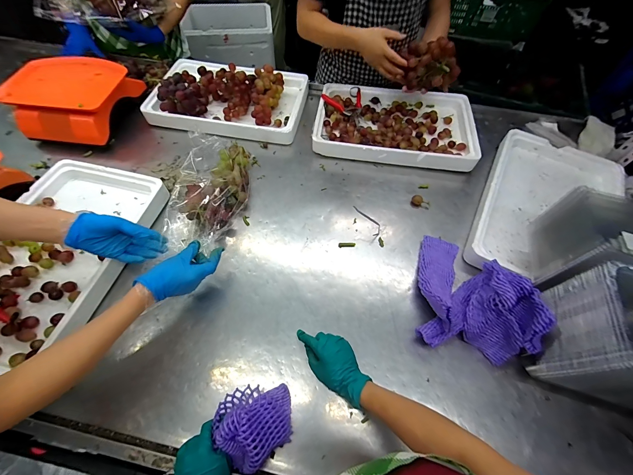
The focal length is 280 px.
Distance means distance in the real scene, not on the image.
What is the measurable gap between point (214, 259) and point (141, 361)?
24.1 centimetres

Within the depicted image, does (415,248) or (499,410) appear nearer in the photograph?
(499,410)

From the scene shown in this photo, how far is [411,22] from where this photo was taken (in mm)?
898

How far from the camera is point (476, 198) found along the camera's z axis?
788 millimetres

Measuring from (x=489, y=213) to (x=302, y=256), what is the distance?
48.7cm

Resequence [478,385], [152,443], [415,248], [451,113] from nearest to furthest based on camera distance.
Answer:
[152,443]
[478,385]
[415,248]
[451,113]

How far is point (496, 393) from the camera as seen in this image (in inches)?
20.77

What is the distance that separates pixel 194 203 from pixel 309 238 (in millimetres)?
279

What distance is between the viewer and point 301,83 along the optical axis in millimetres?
1016

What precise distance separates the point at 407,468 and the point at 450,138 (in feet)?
2.935

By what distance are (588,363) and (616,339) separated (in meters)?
0.058

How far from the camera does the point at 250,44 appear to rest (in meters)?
1.822

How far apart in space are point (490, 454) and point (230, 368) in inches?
16.88

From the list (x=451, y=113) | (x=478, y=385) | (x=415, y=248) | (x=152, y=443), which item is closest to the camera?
(x=152, y=443)

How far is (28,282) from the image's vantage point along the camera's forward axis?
1.976 feet

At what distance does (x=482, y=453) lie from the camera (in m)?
0.303

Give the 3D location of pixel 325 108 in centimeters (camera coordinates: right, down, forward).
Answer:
(3.0, -43.7, 94.4)

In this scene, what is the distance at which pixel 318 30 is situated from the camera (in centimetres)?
89.2

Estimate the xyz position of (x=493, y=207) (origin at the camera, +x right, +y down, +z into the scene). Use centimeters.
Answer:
(46.0, -7.7, 72.4)

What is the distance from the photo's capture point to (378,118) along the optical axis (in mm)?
936

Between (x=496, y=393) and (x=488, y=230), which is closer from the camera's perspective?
(x=496, y=393)

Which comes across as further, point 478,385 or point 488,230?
point 488,230

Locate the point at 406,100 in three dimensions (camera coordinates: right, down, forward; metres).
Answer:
(0.333, -0.505, 1.027)
